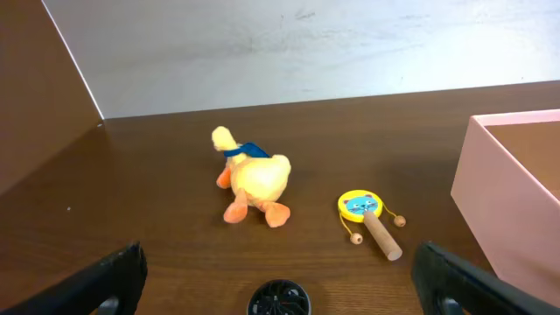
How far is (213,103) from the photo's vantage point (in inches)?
25.84

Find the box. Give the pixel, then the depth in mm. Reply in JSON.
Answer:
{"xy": [499, 210], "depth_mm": 240}

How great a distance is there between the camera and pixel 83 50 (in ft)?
2.05

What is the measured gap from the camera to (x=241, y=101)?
645 mm

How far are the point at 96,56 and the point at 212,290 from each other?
1.994ft

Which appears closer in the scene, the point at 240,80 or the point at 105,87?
the point at 240,80

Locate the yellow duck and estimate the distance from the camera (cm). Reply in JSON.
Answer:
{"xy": [254, 178], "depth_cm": 33.4}

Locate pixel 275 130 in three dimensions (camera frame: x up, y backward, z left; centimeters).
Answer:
(5.1, -53.3, 1.2)

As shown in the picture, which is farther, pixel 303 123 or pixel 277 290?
pixel 303 123

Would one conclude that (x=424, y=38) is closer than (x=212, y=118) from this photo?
Yes

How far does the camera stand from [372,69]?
1.877 feet

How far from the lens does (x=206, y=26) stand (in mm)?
566

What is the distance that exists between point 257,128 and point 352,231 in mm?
302

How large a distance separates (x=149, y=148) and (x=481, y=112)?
1.975 ft

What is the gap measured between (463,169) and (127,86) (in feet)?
2.24

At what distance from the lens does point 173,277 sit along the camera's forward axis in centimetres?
29.3

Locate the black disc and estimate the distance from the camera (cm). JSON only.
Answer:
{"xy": [279, 300], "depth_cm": 23.4}

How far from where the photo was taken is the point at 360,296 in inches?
9.86

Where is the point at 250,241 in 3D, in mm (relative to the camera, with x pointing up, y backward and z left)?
(-94, -320, 35)

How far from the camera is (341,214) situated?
32.8 centimetres
